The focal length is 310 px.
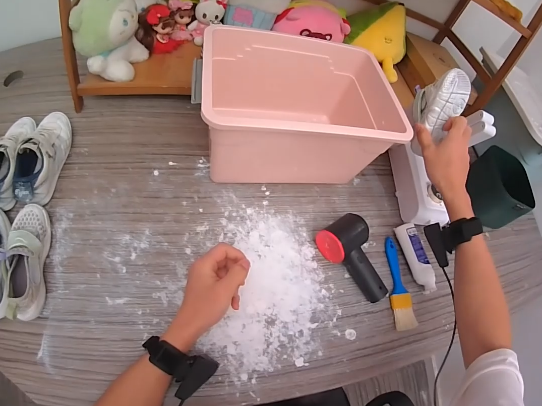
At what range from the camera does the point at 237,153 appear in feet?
1.47

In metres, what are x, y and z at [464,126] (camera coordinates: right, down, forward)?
(0.311, -0.123, 0.419)

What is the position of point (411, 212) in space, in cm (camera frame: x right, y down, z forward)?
(27.7, 1.9, 56.9)

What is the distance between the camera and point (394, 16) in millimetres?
643

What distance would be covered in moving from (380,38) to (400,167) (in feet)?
1.17

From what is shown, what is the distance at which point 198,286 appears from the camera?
14.45 inches

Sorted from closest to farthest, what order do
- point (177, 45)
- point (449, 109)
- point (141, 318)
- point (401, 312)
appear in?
point (141, 318)
point (449, 109)
point (401, 312)
point (177, 45)

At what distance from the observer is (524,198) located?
0.58 metres

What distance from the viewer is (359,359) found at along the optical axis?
0.43 m

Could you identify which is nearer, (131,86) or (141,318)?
(141,318)

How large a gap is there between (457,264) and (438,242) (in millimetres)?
50

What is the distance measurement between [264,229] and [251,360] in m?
0.21

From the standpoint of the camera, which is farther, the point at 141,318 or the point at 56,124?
the point at 56,124

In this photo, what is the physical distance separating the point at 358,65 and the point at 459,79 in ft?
0.66

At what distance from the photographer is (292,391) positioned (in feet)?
1.29

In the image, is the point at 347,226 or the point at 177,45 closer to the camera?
the point at 347,226

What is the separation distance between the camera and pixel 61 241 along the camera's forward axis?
0.41 meters

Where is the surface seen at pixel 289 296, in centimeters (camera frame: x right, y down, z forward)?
(2.8, 14.4, 46.1)

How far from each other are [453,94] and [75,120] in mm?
691

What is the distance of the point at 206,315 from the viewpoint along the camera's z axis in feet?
1.15

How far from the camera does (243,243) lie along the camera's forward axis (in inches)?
19.13

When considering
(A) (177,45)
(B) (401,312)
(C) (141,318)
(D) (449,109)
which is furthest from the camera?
(A) (177,45)

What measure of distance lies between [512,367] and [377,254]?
12.65 inches
